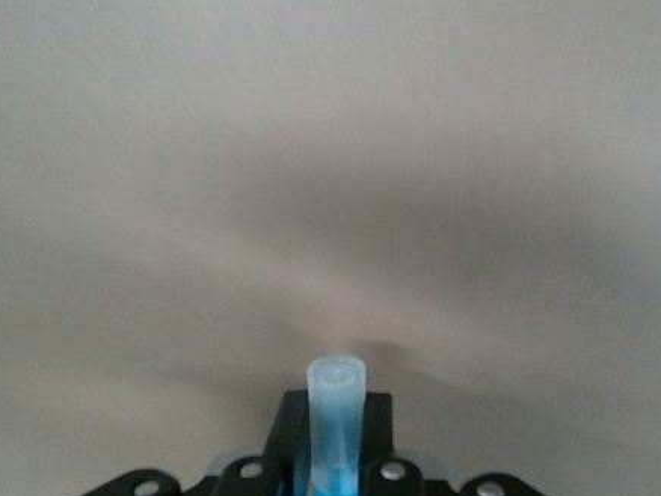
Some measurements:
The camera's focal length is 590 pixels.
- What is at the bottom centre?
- It is an upright, translucent, rounded tube-like piece with a pale blue tint.
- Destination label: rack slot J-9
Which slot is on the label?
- Rack slot J-9
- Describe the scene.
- A plain, blurry grey-beige surface with soft shadows fills most of the view. Along the bottom edge are black parts with round silvery fasteners, and a see-through bluish piece stands between them.
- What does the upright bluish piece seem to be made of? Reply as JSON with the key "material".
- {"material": "translucent plastic"}
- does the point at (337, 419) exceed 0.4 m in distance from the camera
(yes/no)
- No.
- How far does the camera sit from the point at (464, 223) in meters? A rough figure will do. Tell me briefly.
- Roughly 0.18 m.
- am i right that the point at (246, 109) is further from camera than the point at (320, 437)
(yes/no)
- Yes.
